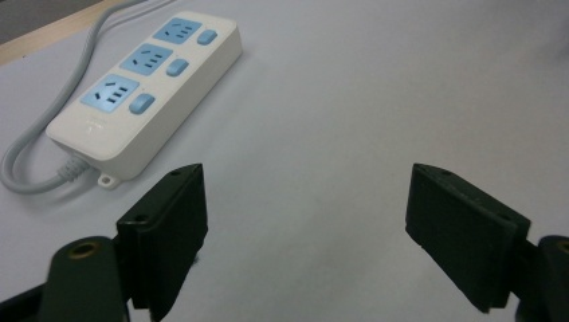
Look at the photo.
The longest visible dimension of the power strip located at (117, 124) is 163 mm.
